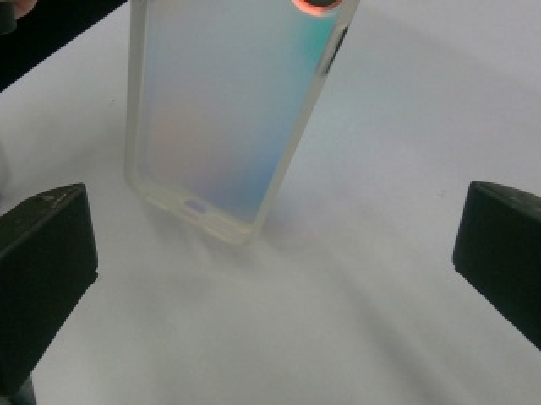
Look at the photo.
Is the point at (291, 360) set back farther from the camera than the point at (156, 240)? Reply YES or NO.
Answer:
NO.
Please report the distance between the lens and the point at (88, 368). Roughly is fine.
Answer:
About 20 cm.
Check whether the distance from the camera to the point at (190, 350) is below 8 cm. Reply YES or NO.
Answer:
NO.
